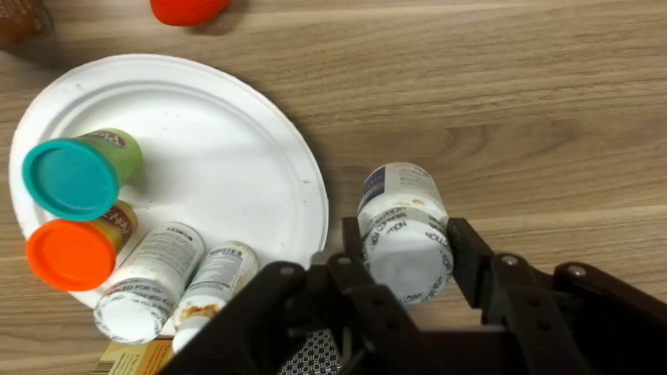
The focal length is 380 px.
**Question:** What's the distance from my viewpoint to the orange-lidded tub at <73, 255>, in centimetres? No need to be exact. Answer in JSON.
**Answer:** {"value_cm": 24}

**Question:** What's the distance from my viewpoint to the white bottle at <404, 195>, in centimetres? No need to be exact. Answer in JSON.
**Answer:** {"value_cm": 17}

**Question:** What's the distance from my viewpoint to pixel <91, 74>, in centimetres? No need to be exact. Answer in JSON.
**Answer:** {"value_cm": 23}

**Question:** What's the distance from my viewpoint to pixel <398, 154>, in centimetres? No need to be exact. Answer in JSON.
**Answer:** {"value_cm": 28}

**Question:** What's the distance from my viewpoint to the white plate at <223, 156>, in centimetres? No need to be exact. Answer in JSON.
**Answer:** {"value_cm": 27}

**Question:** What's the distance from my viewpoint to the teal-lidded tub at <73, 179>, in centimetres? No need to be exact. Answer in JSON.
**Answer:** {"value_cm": 22}

